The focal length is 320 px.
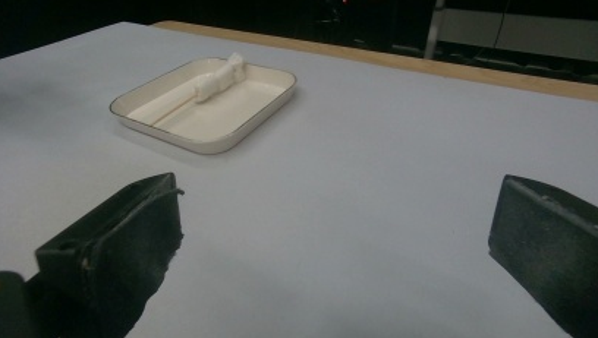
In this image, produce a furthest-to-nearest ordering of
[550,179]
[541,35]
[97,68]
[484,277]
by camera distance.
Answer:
[541,35] → [97,68] → [550,179] → [484,277]

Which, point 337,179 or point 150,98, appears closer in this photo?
point 337,179

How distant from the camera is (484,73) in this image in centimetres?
40.8

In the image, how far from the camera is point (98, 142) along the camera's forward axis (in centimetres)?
29.5

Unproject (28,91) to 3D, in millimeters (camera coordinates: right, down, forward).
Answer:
(-332, -96, 391)

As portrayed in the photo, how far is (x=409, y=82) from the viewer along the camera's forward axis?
1.181ft

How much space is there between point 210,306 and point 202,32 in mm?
567

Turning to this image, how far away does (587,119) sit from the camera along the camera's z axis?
28.6 cm

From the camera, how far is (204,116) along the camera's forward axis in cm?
32.0

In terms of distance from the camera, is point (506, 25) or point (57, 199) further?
point (506, 25)

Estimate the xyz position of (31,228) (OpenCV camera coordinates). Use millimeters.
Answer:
(-182, 41, 217)

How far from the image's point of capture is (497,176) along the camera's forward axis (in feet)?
0.768

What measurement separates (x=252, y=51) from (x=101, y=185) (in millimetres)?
294

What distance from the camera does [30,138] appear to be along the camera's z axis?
30.6 cm

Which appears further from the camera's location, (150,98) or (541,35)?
(541,35)

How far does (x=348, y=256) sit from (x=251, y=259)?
0.188 ft

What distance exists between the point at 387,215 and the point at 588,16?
1.686 metres

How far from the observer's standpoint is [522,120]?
289 mm

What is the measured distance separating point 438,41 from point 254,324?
174.7cm

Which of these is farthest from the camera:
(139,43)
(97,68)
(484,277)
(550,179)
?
(139,43)

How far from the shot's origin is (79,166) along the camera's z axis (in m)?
0.269

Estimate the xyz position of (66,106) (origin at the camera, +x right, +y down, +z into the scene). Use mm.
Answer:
(-260, -71, 357)

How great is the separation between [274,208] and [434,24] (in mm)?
1618
